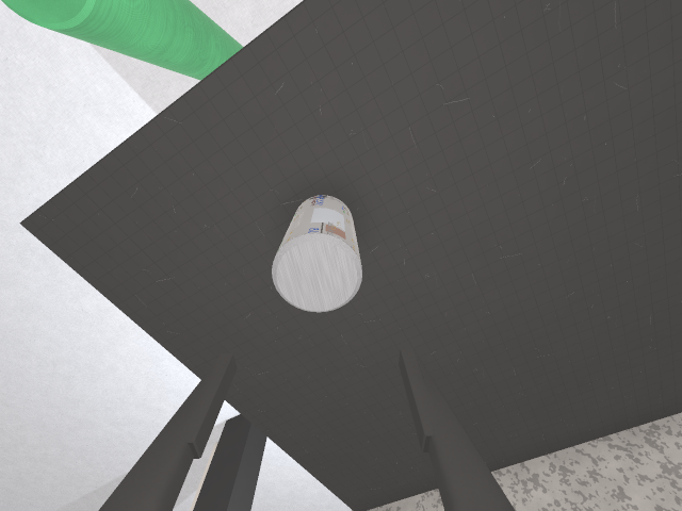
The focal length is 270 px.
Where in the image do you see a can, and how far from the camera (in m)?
(319, 257), 0.189 m

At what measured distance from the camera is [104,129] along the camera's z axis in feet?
3.012

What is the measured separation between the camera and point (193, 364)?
1.294 feet

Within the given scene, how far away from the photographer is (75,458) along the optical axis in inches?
66.95

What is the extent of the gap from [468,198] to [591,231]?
6.18 inches

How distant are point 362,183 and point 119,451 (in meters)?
2.345

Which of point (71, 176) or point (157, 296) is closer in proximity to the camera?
point (157, 296)

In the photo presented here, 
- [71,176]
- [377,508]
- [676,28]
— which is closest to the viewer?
[676,28]

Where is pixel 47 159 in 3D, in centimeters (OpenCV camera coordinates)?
(-102.5, -33.7, 95.5)

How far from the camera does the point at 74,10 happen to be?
20.9 centimetres

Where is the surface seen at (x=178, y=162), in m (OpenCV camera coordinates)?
(-0.164, -0.094, 0.276)

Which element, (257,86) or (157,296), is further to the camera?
(157,296)

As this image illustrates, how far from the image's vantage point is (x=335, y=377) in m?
0.410

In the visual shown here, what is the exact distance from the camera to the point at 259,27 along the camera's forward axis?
809 mm

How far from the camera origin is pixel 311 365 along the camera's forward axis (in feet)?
1.310

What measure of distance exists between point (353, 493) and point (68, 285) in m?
1.390

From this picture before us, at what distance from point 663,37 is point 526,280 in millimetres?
250

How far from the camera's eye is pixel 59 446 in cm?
164.8
